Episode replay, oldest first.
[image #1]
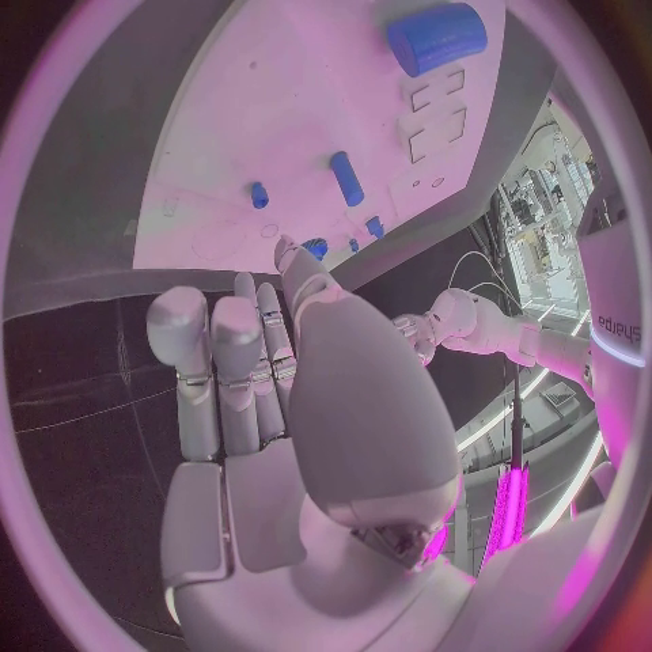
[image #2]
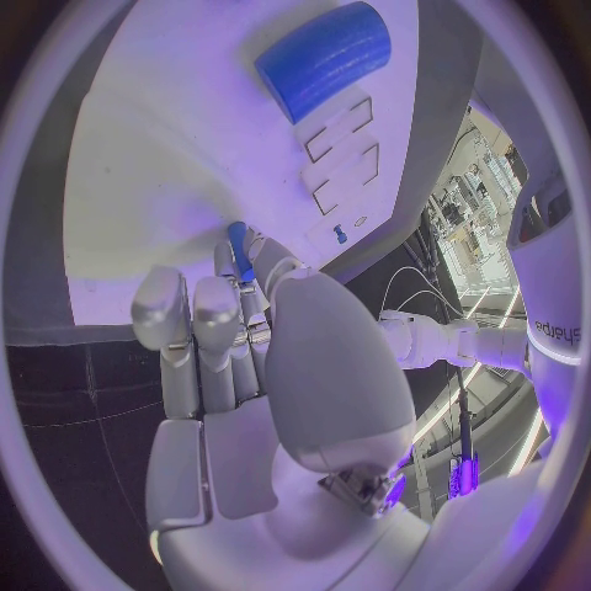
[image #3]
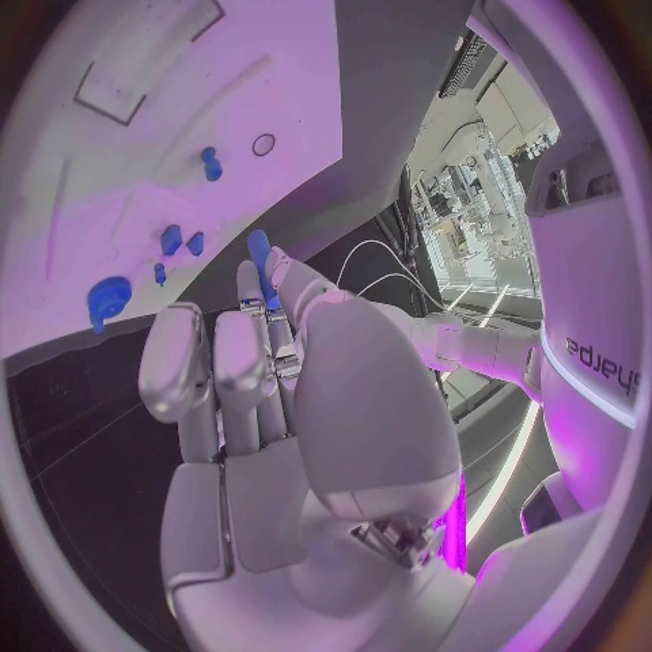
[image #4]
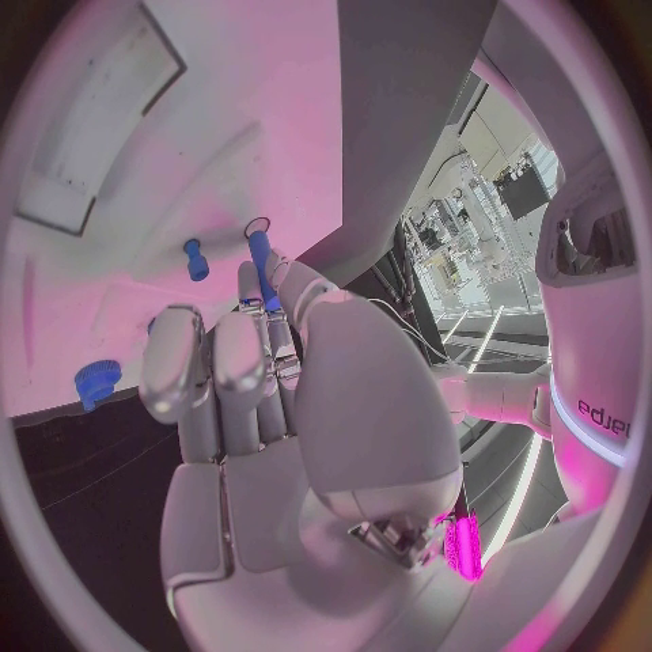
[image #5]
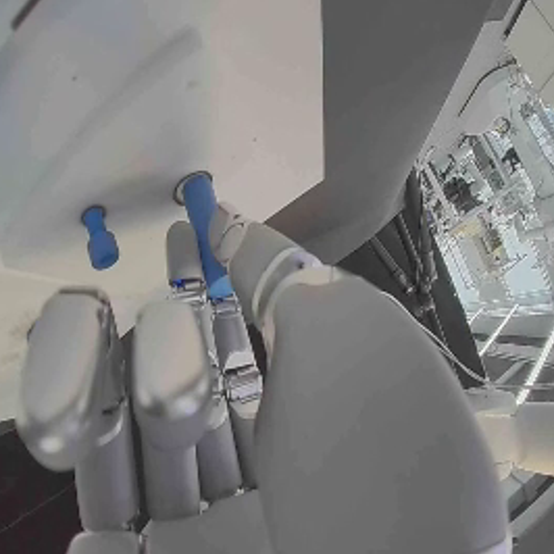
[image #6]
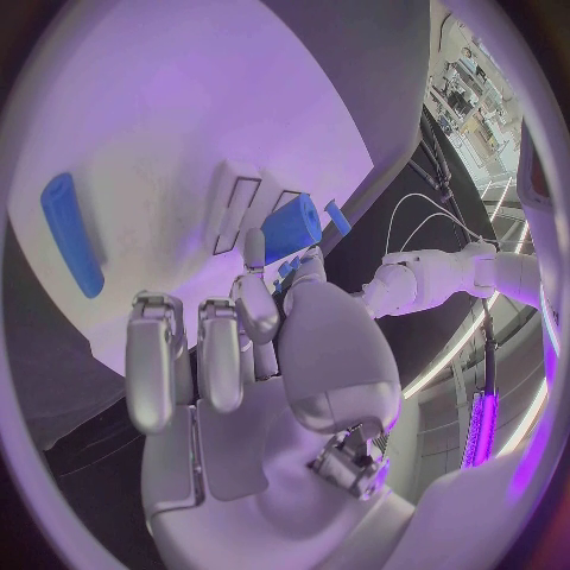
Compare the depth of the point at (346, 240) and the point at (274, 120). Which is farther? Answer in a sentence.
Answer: Of the point at (346, 240) and the point at (274, 120), the camera is farther from the point at (346, 240).
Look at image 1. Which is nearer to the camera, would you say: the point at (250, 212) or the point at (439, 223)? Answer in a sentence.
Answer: Between the point at (250, 212) and the point at (439, 223), the lens is nearest to the point at (250, 212).
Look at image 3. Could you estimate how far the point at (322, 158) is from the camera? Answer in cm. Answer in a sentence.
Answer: From the lens, the point at (322, 158) is about 19.0 centimetres away.
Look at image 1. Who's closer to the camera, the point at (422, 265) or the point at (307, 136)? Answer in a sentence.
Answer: Between the point at (422, 265) and the point at (307, 136), the one more in the foreground is the point at (307, 136).
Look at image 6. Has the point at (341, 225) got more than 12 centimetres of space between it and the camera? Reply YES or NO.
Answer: YES
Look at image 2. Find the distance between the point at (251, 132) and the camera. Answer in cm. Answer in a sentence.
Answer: In camera coordinates, the point at (251, 132) has a depth of 8.2 centimetres.
